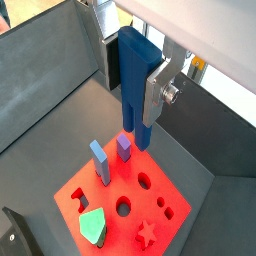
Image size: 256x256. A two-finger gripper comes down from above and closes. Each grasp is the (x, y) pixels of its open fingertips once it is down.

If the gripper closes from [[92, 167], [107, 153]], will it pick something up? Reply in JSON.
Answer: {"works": true}

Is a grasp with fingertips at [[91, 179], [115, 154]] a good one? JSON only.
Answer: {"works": true}

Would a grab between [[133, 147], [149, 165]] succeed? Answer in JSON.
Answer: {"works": false, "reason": "finger_hits_object"}

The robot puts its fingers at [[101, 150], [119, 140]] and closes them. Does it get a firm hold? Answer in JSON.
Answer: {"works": false, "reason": "finger_hits_object"}

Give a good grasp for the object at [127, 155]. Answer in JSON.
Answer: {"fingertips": [[116, 133], [131, 167]]}

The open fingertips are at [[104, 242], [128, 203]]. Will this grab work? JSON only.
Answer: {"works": false, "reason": "finger_hits_object"}

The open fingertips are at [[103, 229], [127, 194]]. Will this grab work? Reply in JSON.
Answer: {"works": false, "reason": "finger_hits_object"}

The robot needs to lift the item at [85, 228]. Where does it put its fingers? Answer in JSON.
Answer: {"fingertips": [[83, 248], [109, 209]]}

